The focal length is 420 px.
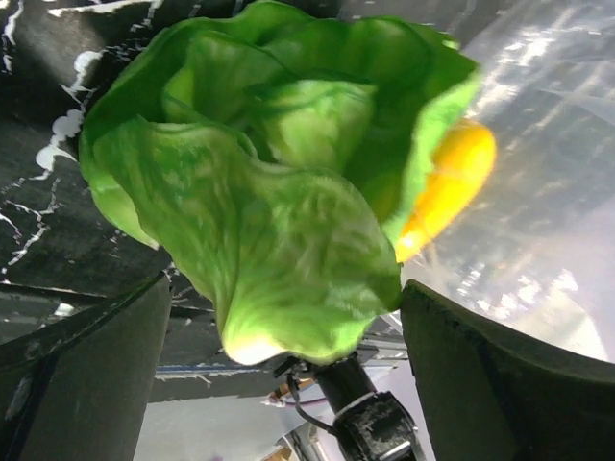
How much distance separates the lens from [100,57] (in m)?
0.139

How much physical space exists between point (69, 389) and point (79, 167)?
4.38 inches

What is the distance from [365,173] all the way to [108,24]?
3.84 inches

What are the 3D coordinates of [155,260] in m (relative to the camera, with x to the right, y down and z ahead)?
(-0.086, 0.017, 0.231)

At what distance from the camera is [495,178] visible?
0.382m

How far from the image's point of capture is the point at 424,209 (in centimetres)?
22.8

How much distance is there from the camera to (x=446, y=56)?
138 millimetres

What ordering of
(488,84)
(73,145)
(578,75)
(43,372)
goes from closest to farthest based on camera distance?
(43,372) < (73,145) < (488,84) < (578,75)

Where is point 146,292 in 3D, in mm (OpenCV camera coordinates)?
(-50, 19, 126)

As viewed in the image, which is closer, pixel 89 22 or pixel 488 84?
pixel 89 22

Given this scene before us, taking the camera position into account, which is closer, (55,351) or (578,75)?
(55,351)

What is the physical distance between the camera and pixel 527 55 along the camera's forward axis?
26.3cm

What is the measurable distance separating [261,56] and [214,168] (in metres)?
0.048

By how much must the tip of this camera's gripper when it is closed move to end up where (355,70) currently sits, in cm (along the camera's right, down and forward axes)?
(2.6, -7.7, 0.1)

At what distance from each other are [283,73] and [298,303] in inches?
3.07

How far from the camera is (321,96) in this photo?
0.406 ft

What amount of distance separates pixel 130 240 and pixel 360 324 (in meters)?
0.133

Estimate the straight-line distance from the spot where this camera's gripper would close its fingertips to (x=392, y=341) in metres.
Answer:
0.544

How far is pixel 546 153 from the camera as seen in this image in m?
0.397

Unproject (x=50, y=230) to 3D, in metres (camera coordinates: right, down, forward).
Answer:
(-0.116, 0.000, 0.180)

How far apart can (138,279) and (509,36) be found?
0.834 feet

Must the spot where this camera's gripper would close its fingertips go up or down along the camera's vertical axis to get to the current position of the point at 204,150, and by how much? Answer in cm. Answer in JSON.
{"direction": "up", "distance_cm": 4.3}

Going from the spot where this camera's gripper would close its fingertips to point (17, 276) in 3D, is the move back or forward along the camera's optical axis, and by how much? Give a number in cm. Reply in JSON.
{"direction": "forward", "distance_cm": 4.1}

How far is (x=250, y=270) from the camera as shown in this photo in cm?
12.9

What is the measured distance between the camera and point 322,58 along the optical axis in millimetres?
153

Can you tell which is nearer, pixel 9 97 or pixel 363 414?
pixel 9 97

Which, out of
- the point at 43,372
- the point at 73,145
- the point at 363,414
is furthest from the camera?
the point at 363,414
